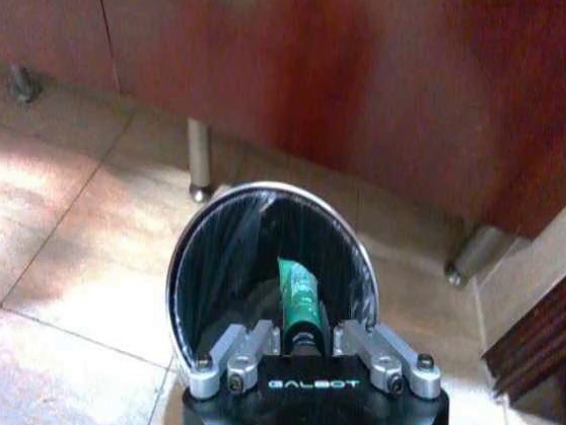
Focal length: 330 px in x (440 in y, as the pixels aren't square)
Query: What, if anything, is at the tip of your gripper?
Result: A green object that looks like a crumpled tube or wrapper is at the gripper's tip.
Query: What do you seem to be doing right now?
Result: I seem to be dropping something into a trash bin.
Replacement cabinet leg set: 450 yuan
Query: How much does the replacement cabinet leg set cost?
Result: The replacement cabinet leg set costs 450 yuan.
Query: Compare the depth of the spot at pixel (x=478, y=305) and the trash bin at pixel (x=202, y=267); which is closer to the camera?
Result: the trash bin at pixel (x=202, y=267)
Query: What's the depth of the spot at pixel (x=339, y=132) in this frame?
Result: about 21 in
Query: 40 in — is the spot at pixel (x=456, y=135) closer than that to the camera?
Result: yes
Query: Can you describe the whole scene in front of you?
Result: I'm looking down at a round bin with a dark liner and a shiny rim, standing on a tiled floor, with a green item in front of its opening. Behind it is a reddish-brown cabinet raised on metal legs. Patches of bright light fall on the tiles to the left.
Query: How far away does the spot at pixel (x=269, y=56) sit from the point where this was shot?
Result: about 20 in
